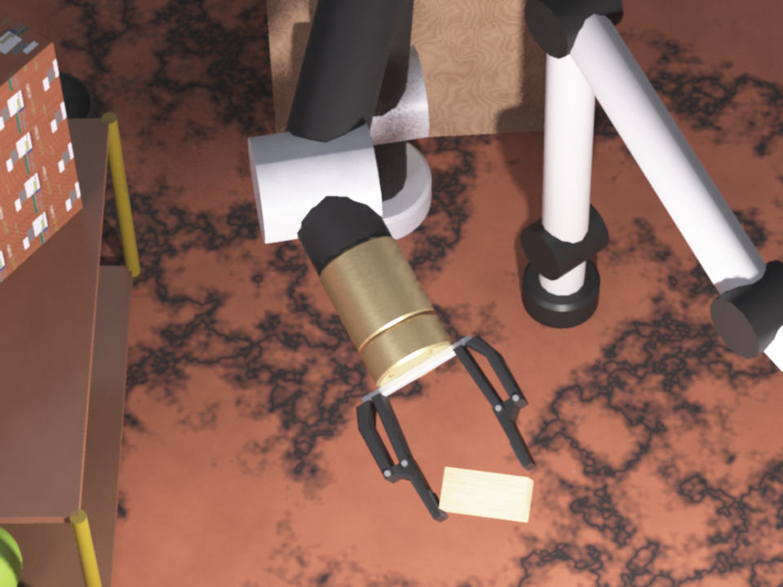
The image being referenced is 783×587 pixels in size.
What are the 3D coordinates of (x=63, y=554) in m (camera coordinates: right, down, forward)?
(-0.278, 0.221, 2.121)

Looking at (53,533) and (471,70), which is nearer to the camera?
(53,533)

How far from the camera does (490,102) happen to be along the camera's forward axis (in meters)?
2.361

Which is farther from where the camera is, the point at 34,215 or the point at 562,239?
the point at 562,239

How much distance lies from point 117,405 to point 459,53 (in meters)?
0.451

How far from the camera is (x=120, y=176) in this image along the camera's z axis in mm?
2184

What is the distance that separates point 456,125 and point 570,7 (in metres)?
0.447

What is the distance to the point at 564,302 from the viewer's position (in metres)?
2.239

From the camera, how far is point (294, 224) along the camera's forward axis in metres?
1.914

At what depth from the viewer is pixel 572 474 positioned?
217.3cm

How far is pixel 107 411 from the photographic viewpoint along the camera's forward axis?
2.206 metres

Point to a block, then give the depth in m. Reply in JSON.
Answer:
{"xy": [486, 494], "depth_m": 1.851}

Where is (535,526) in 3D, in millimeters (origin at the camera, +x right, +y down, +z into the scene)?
(123, 199, 2143)

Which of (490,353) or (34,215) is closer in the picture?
(490,353)

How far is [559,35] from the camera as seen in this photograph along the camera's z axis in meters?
1.957

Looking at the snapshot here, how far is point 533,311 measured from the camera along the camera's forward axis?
2.256 meters

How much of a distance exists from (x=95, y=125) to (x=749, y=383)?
620 millimetres

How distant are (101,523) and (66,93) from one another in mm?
488
